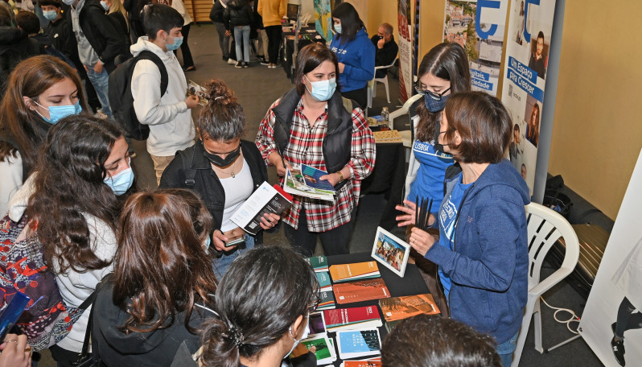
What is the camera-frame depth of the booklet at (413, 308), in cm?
207.8
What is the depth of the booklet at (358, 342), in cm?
191.6
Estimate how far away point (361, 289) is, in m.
2.199
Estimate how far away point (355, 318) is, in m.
2.043
